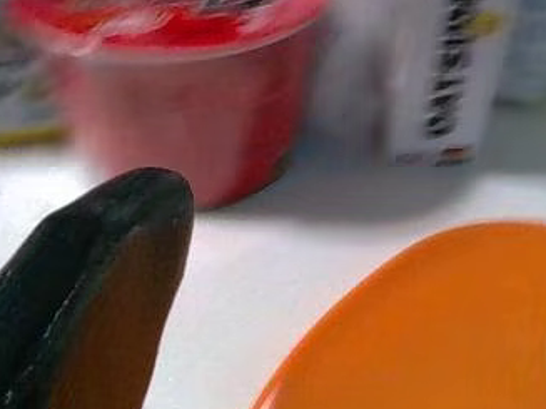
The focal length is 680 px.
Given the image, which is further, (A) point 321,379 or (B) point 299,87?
(B) point 299,87

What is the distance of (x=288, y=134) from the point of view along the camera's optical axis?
31.4 centimetres

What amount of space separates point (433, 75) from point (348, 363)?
0.446 feet

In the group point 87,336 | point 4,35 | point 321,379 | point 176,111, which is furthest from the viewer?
point 4,35

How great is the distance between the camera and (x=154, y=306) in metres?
0.091

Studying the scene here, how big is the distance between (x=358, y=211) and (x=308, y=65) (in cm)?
6.9

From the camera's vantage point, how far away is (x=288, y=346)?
24.7 centimetres

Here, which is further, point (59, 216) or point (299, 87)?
point (299, 87)

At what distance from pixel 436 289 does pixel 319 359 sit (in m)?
0.052

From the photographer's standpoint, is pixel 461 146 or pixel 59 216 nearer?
pixel 59 216

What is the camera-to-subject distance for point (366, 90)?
30.7 cm

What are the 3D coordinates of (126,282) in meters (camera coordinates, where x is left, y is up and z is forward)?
(0.016, -0.009, 0.080)

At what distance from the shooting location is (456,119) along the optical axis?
309mm

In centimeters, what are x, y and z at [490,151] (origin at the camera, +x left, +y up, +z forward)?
(-11.2, 2.7, 33.8)

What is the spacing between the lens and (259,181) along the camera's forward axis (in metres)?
0.314

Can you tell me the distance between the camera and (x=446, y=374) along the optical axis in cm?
22.0

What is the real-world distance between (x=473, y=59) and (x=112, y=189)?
23.2 cm

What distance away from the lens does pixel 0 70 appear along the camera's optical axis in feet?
1.068

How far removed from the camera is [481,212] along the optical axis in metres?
0.302

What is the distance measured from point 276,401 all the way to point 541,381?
86 mm

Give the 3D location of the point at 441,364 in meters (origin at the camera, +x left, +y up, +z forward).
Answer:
(-0.056, -0.052, 0.222)

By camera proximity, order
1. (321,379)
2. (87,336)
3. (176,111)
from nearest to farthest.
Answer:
(87,336)
(321,379)
(176,111)

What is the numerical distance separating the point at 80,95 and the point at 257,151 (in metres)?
0.077
